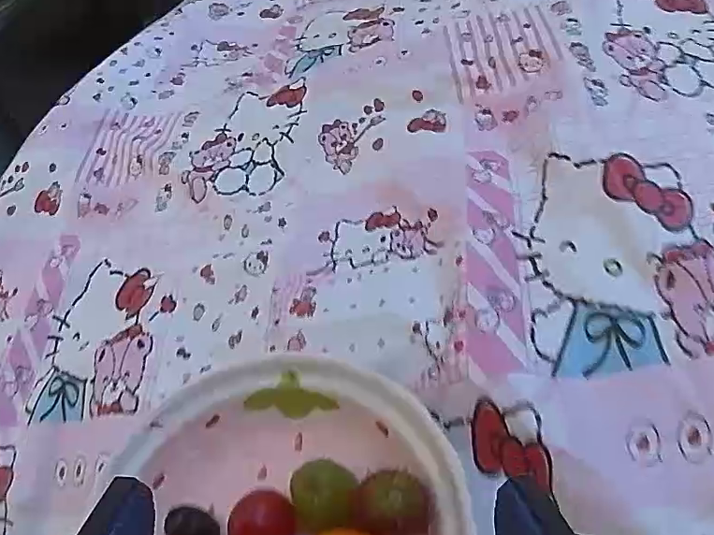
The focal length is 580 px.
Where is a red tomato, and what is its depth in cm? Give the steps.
Location: (261, 525)
Opposite edges: (230, 516), (294, 533)
Size in pixels = √((294 - 230)² + (533 - 516)²) = 66 px
Physical size ≈ 2.9 cm
Distance from the camera = focal length · physical size / size in pixels = 580 · 2.9 / 66 = 25.5 cm
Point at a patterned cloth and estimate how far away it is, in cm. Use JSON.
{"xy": [708, 209], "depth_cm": 23.2}
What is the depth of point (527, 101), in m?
0.330
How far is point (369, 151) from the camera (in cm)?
37.3
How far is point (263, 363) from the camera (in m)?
0.289
